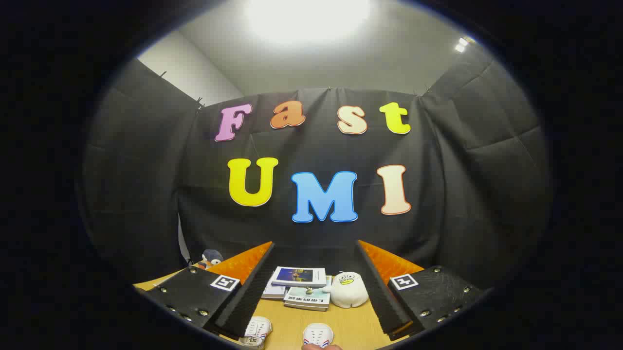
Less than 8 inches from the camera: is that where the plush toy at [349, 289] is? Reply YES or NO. NO.
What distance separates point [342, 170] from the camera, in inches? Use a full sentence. Relative to the camera, point [342, 170] sits at a depth of 34.9 inches.
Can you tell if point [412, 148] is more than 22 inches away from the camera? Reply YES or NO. YES.
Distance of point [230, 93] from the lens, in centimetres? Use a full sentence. In this image, the depth of point [230, 93] is roughly 216.1 centimetres.
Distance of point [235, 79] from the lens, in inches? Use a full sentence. From where the picture was taken, point [235, 79] is about 85.2 inches away.
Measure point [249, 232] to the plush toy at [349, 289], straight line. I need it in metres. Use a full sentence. Measured in 3D, the distance from point [249, 232] to the plush toy at [349, 289] is 0.685 metres.
